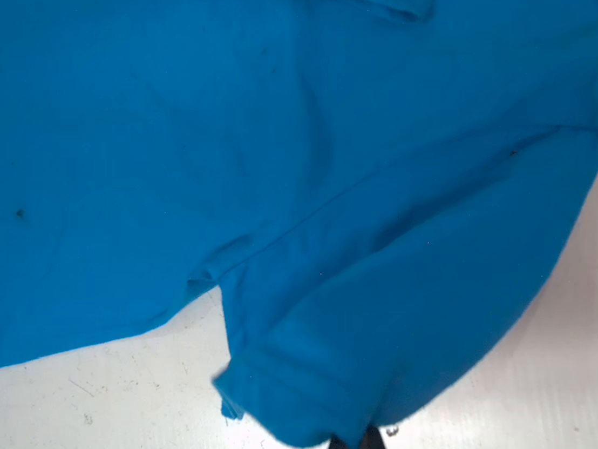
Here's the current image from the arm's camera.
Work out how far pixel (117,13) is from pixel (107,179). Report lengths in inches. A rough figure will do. 4 in
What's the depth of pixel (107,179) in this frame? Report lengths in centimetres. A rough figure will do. 24 cm
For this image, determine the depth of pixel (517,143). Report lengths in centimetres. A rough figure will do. 17 cm
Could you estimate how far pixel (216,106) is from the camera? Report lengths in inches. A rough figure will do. 9 in
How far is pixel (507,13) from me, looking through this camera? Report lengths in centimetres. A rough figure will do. 18 cm
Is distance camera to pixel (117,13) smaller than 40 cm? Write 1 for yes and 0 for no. 1
